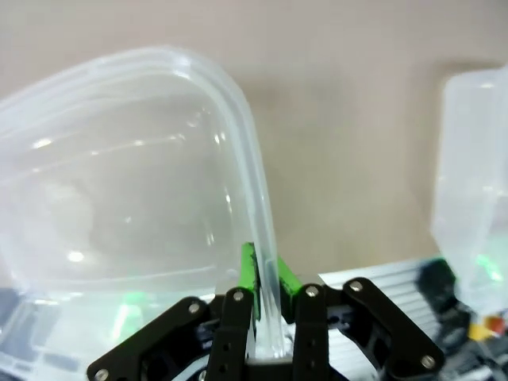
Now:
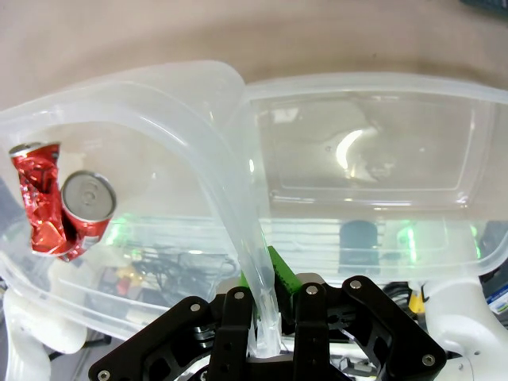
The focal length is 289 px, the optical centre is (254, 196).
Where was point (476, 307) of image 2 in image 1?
out of view
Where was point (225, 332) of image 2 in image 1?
on the gripper
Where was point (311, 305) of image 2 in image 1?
on the gripper
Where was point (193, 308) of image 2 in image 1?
on the gripper
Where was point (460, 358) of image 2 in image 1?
out of view
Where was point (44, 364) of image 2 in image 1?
out of view
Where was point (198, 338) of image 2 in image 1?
on the gripper
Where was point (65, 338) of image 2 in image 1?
out of view
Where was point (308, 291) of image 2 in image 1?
on the gripper
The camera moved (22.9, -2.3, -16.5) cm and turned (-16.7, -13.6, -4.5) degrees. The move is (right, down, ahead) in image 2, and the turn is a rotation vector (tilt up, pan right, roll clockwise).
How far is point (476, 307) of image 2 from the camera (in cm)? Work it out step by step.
In image 1: out of view, so can't triangulate
Depth by eye ≈ 31.4 cm
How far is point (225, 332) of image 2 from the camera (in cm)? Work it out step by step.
In image 1: it moves with the camera, so can't triangulate
Depth by eye ≈ 9.0 cm
